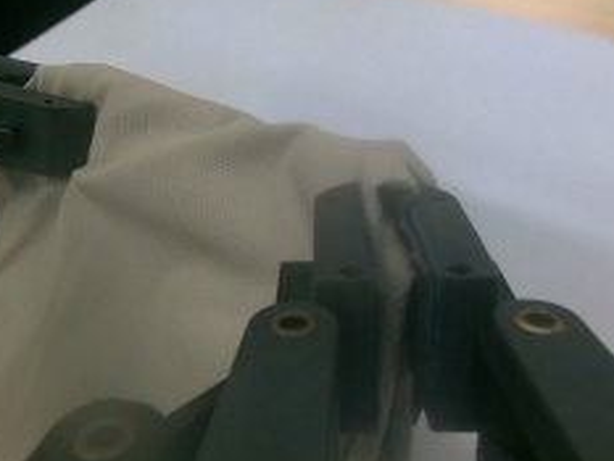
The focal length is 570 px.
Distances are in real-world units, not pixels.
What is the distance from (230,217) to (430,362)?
2.83 inches

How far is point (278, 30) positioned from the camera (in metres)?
0.376

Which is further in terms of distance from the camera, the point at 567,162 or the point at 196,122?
the point at 567,162

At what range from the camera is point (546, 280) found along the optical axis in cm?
21.4

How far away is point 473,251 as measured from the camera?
84 mm

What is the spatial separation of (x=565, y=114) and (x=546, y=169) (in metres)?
0.038

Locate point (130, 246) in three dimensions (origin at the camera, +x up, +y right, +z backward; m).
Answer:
(-0.004, -0.046, -0.152)

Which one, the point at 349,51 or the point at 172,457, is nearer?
the point at 172,457

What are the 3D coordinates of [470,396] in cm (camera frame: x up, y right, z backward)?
(-2.3, 2.3, -8.1)

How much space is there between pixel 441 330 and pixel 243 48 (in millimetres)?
327

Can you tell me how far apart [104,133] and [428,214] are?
0.102 metres

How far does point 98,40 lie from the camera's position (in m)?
0.431

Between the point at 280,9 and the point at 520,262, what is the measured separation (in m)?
0.261

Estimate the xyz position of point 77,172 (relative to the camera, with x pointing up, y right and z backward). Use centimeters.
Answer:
(1.6, -6.4, -16.1)

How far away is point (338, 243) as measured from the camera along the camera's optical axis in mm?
87

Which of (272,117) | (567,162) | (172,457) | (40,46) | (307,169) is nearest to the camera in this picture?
(172,457)

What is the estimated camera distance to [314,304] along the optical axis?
0.247 feet

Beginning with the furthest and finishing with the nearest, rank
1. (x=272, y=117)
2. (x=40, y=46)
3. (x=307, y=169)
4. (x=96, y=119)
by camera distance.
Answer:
(x=40, y=46)
(x=272, y=117)
(x=96, y=119)
(x=307, y=169)

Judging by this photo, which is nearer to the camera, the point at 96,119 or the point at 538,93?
the point at 96,119

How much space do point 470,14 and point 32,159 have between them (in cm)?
27.1

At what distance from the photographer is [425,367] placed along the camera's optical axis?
0.272ft

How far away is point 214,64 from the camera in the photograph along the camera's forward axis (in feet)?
1.204

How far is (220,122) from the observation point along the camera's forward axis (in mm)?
161
